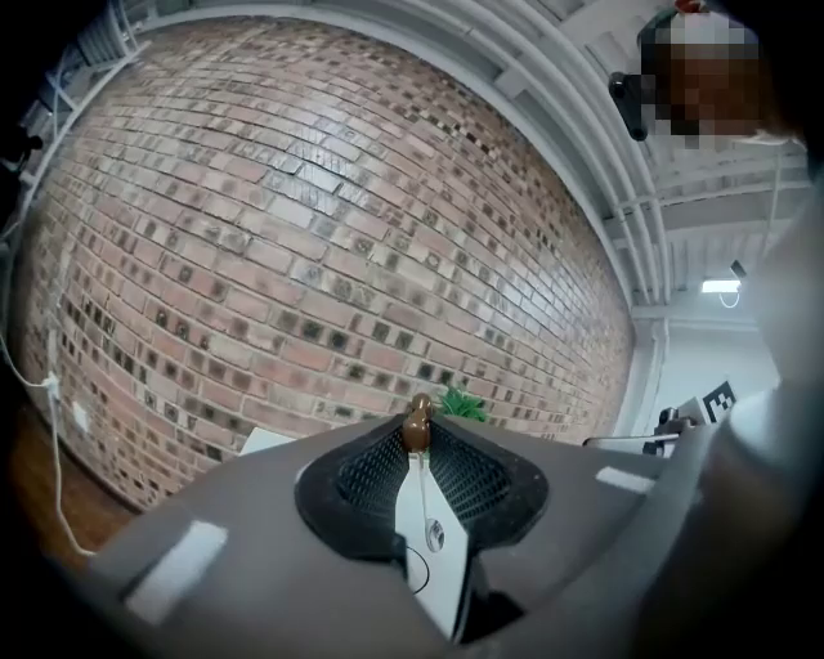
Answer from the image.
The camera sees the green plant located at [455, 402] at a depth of 19.3 inches.
